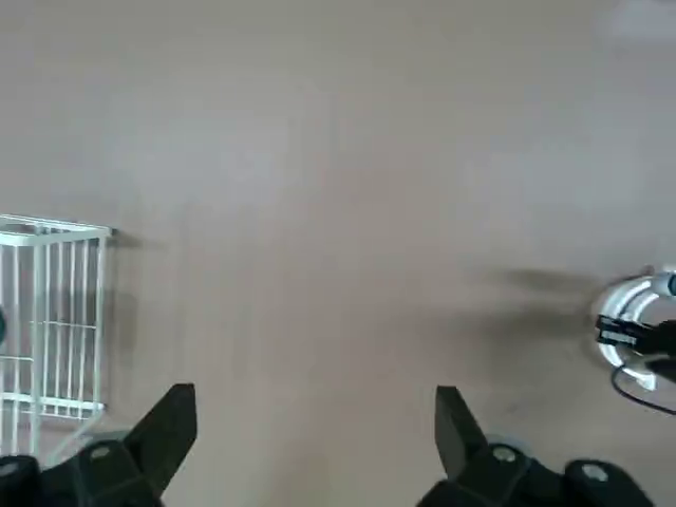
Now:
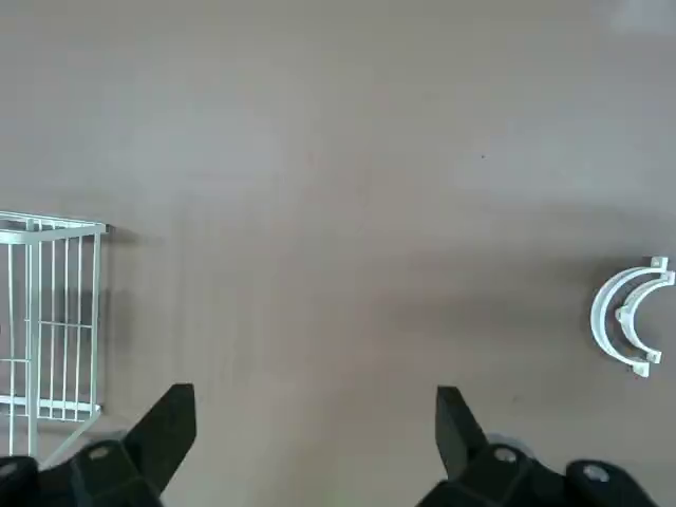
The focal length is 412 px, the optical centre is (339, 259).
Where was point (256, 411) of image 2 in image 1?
[254, 413]
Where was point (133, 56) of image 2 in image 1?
[140, 66]
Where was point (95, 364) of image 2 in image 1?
[99, 364]
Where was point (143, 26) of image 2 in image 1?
[149, 38]
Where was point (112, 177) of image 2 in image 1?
[118, 183]
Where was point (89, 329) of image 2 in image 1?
[93, 329]
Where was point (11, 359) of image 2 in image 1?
[15, 357]
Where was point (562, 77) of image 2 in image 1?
[560, 87]
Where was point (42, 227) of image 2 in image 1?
[51, 231]
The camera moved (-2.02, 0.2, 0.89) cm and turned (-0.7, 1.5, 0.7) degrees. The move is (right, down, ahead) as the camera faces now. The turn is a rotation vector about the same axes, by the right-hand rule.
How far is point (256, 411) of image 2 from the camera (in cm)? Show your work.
Match in image 1: (254, 413)
Lens distortion: small
With the camera's turn undone = (254, 413) rotated by (0.7, -1.5, -0.7) degrees = (245, 409)
Shift in x = 245 - 256 = -11 px
Pixels from centre = 245 - 339 = -94 px
Depth = (focal length * move right - pixels from centre * move ahead) / shift = (412 * (-2.02) - (-94) * 0.89) / (-11) = (-832.24 - (-83.66)) / (-11) = -748.58 / (-11) = 68.1 cm
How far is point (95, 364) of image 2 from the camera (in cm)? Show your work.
Match in image 1: (99, 364)
Lens distortion: small
With the camera's turn undone = (99, 364) rotated by (0.7, -1.5, -0.7) degrees = (86, 363)
Shift in x = 86 - 95 = -9 px, too small to triangulate
Depth: about 65.2 cm
